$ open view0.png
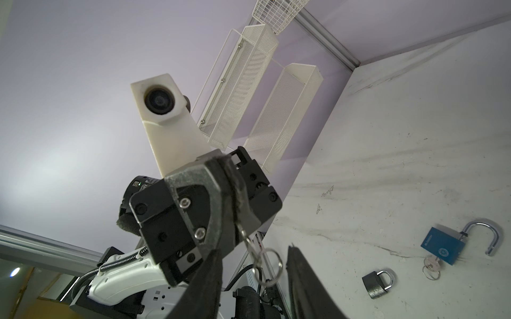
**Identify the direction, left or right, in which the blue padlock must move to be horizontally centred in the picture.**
left

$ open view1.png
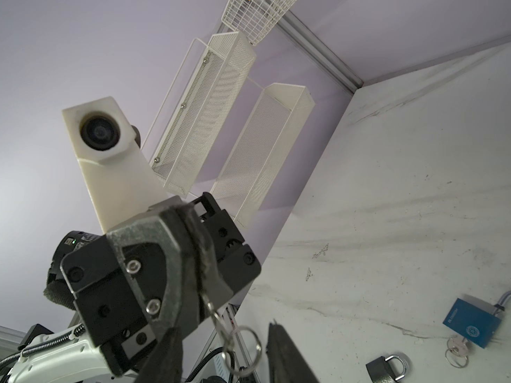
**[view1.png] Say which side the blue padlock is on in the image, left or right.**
right

